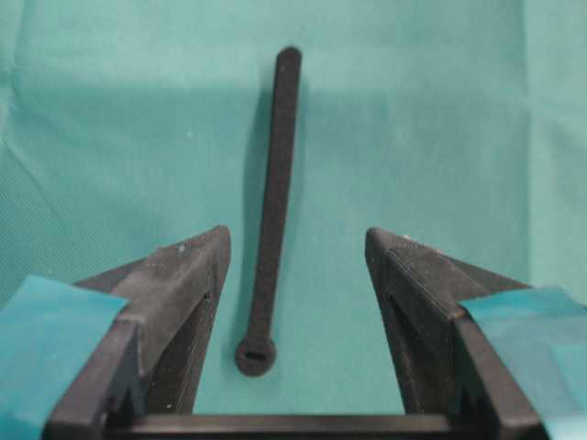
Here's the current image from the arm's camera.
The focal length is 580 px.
1. If I'm looking through this camera, how far away is point (283, 93)?
A: 127 millimeters
B: 267 millimeters
C: 60 millimeters
D: 562 millimeters
B
2. distance from camera to point (423, 60)?
A: 280 millimeters
B: 671 millimeters
C: 434 millimeters
D: 181 millimeters
A
3. Which has the lower depth value, point (168, 186) or point (47, 362)?
A: point (168, 186)
B: point (47, 362)
B
4. From this vantage point, how far off is point (506, 258)?
A: 186 millimeters
B: 262 millimeters
C: 94 millimeters
D: 132 millimeters
B
5. How far into the scene is point (221, 205), counting from the camera?
A: 267 millimeters
B: 1206 millimeters
C: 568 millimeters
D: 126 millimeters
A
6. Please verify whether the lens is less than 140 millimeters from point (348, 302).
A: No
B: Yes
A
